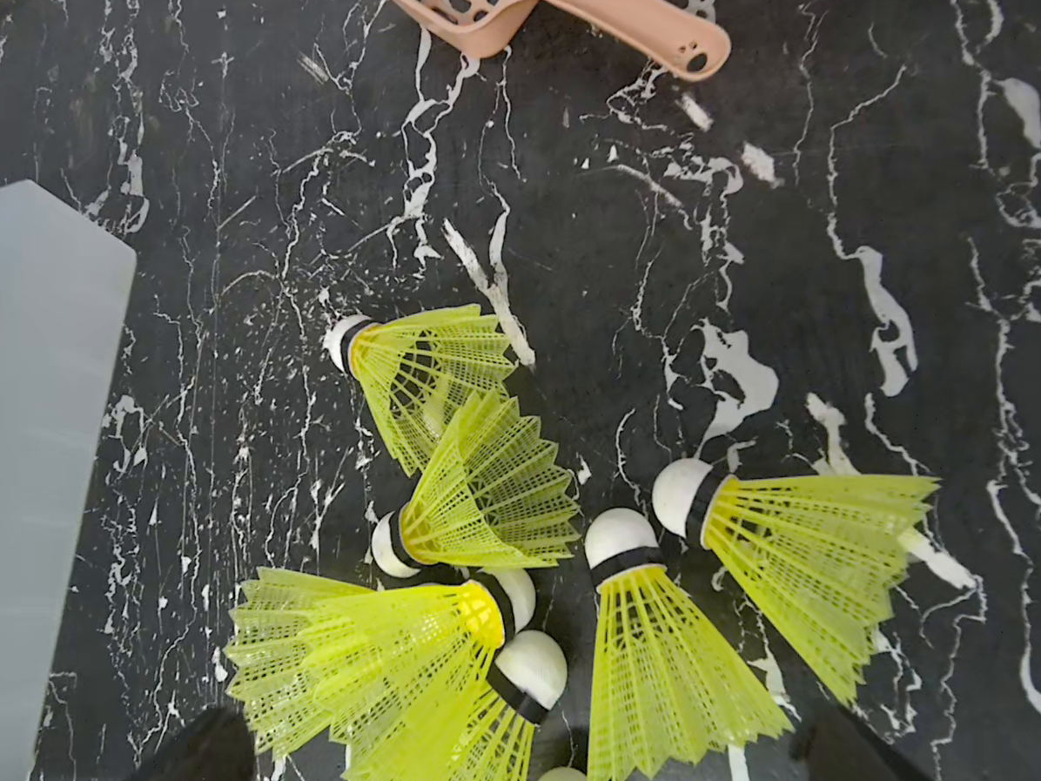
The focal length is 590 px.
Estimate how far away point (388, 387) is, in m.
0.227
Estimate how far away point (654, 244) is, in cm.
24.3
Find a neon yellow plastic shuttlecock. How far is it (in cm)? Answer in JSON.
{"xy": [454, 342], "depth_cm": 25.2}
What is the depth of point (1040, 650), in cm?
18.1
